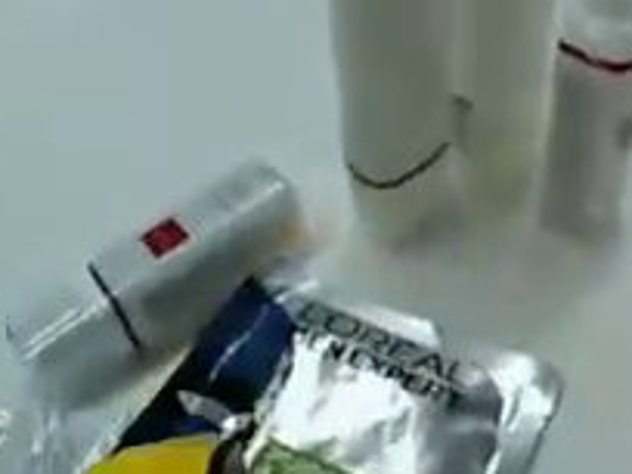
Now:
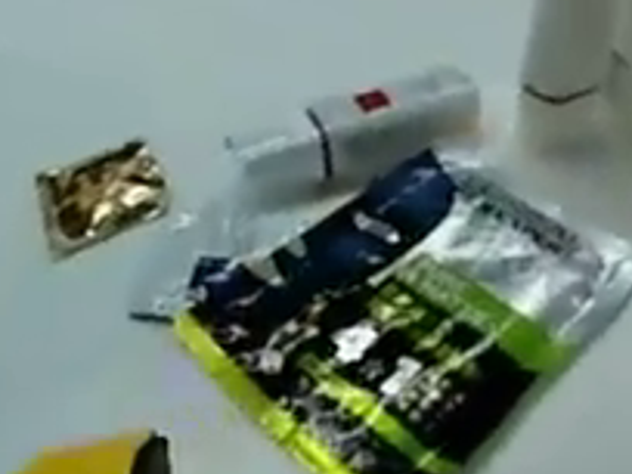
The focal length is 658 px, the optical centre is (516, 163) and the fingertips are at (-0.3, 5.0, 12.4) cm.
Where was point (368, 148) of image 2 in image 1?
[175, 301]
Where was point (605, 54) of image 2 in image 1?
[443, 102]
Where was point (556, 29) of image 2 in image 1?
[372, 88]
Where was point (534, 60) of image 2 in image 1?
[353, 133]
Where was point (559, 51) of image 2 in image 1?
[382, 115]
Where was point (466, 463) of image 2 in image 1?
out of view
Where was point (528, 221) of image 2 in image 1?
[392, 357]
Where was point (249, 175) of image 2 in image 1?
[44, 369]
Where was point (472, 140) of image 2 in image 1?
[302, 250]
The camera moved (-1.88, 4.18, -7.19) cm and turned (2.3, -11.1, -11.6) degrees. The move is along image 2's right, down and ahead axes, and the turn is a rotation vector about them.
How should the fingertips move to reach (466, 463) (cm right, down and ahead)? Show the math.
Same point in image 1: out of view, so can't triangulate
Estimated depth ≈ 19.3 cm
Right of the camera ≈ -1.6 cm
Down from the camera ≈ 9.5 cm
From the fingertips = (right, down, depth) − fingertips = (-1.6, 9.5, 19.3) − (-0.3, 5.0, 12.4) = (-1.3, 4.5, 6.9) cm
Between the fingers? no
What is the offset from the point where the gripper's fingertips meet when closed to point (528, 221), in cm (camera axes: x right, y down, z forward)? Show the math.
Same point in image 1: (392, 357)
Lens distortion: small
With the camera's turn undone = (392, 357) rotated by (-2.3, 11.1, 11.6) degrees = (481, 365)
Shift in y = 365 − 221 = 144 px
Pixels from centre = 365 − 163 = 202 px
Depth = (focal length × move down − pixels from centre × move ahead) ÷ shift = (658 × 4.18 − 202 × (-7.19)) ÷ 144 = (2750.44 − (-1452.38)) ÷ 144 = 4202.82 ÷ 144 = 29.2 cm
Right of the camera = (x − centre x) × depth ÷ focal length = (528 − 516) × 29.2 ÷ 658 = 0.5 cm
Down from the camera = (y − centre y) × depth ÷ focal length = (221 − 163) × 29.2 ÷ 658 = 2.6 cm
From the fingertips = (right, down, depth) − fingertips = (0.5, 2.6, 29.2) − (-0.3, 5.0, 12.4) = (0.8, -2.4, 16.8) cm
Between the fingers? no
